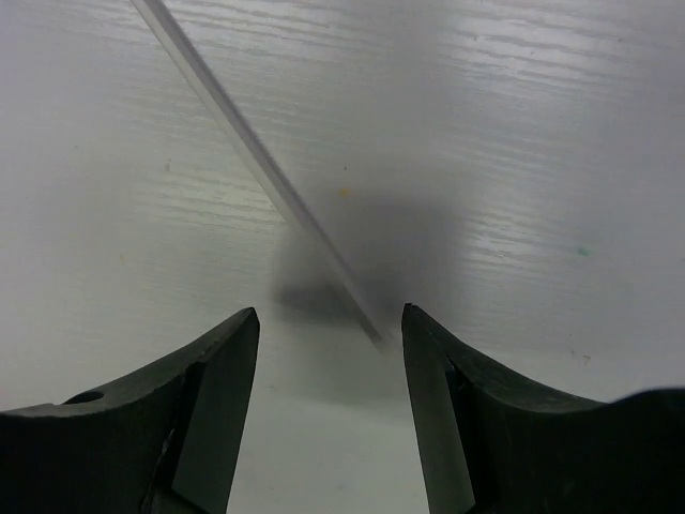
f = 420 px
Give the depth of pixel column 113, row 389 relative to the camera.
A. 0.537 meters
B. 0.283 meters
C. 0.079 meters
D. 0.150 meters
C. 0.079 meters
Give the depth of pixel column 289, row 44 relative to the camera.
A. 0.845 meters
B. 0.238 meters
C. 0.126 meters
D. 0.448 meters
C. 0.126 meters
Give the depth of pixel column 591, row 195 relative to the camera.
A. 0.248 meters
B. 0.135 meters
B. 0.135 meters
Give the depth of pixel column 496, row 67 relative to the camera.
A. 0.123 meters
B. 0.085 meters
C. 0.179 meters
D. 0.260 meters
A. 0.123 meters
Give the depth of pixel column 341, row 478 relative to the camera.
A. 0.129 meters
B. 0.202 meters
B. 0.202 meters
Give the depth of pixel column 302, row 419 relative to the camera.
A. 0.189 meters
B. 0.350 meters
A. 0.189 meters
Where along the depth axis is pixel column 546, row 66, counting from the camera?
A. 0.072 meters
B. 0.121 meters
B. 0.121 meters
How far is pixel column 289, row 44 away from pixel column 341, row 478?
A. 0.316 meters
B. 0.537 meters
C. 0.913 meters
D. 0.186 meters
D. 0.186 meters
